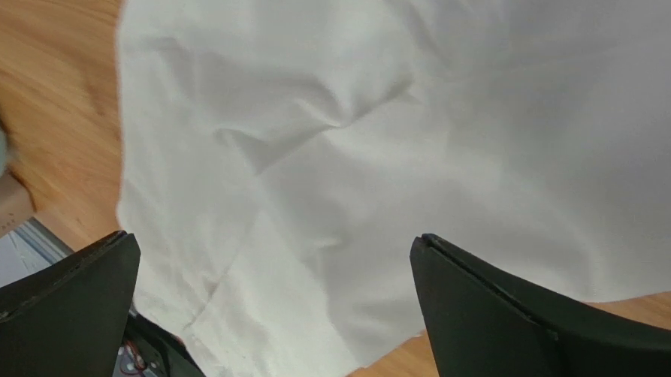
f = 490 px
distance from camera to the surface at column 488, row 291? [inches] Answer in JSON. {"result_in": 3.9}
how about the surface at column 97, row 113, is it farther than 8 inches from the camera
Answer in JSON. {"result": true}
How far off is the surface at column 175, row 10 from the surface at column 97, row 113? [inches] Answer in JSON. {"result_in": 5.7}
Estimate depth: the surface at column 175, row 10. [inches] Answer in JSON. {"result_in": 8.8}
